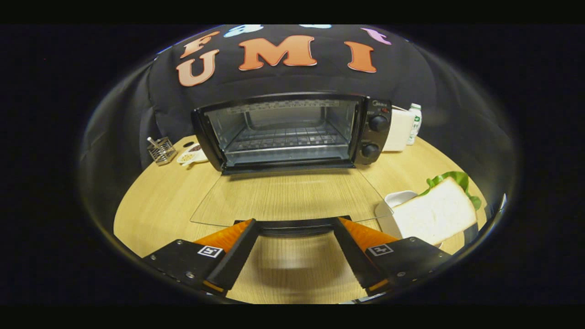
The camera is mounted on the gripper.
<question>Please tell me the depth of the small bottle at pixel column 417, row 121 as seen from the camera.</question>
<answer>35.5 cm</answer>
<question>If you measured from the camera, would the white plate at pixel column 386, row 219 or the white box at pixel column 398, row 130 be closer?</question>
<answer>the white plate</answer>
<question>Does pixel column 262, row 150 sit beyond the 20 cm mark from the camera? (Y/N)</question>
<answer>Y</answer>
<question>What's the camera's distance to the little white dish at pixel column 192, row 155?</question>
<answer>43.0 cm</answer>
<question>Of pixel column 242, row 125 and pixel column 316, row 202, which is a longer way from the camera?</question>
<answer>pixel column 242, row 125</answer>
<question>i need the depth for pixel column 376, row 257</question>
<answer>6.4 cm</answer>
